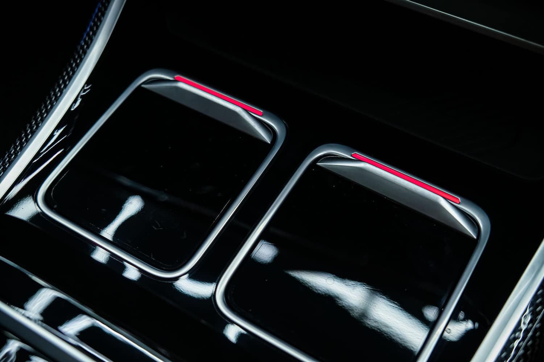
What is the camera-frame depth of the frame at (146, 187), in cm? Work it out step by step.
Opposite edges: (215, 90), (103, 249)
True size parallel to the image plane: about 9.7 cm
Apparent size = sqrt((215 - 103)^2 + (249 - 90)^2) = 194 px
Focal length: about 650 px
Distance = focal length * true size / apparent size = 650 * 9.7 / 194 = 32.5 cm
